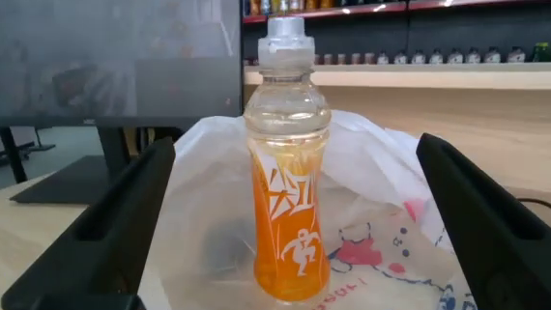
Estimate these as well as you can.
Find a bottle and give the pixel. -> [289, 168]
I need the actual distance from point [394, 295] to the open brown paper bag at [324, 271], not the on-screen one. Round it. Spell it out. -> Not in view.
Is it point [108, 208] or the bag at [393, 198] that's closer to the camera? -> Point [108, 208].
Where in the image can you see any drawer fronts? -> Not found.
